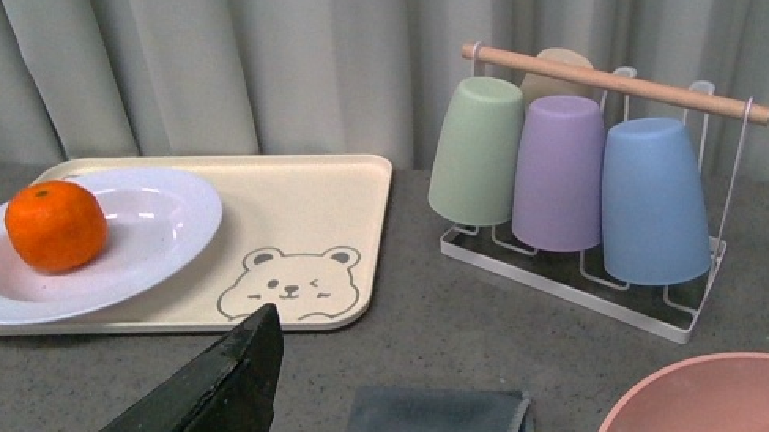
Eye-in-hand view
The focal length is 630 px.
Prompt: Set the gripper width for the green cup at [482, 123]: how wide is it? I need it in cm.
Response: approximately 6.4cm

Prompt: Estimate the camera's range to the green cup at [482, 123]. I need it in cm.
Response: approximately 48.5cm

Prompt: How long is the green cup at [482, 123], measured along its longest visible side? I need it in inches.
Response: approximately 4.7in

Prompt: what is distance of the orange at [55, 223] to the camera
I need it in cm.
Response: approximately 52.5cm

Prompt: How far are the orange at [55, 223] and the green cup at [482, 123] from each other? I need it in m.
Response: approximately 0.371m

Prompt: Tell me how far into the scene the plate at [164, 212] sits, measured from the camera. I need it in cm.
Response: approximately 63.1cm

